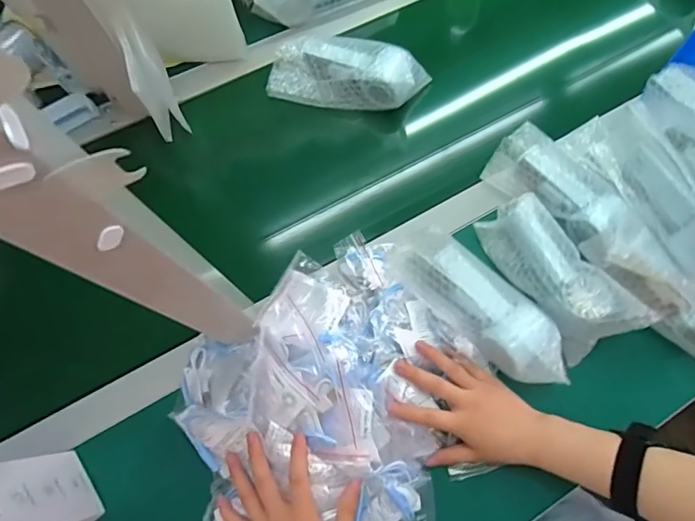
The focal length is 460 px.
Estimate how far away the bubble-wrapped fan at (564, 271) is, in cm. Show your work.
Edge pixels: (513, 199), (613, 335)
True size ≈ 18.8 cm
Size in pixels = √((613 - 513)² + (335 - 199)²) = 169 px
Depth = focal length × true size / size in pixels = 460 × 18.8 / 169 = 51.2 cm
